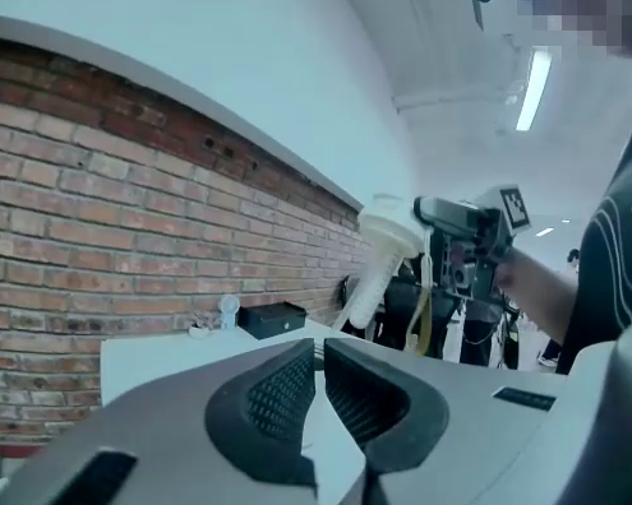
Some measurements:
camera to the point at [383, 133] distance pls
Reply in plain English. Answer: About 56.0 inches.
camera to the point at [484, 171] distance pls
Reply in plain English. Answer: About 94.4 inches.
camera to the point at [190, 297] distance pls
Reply in plain English. Answer: About 21.5 inches.
camera to the point at [308, 304] distance pls
Reply in plain English. Answer: About 41.2 inches.
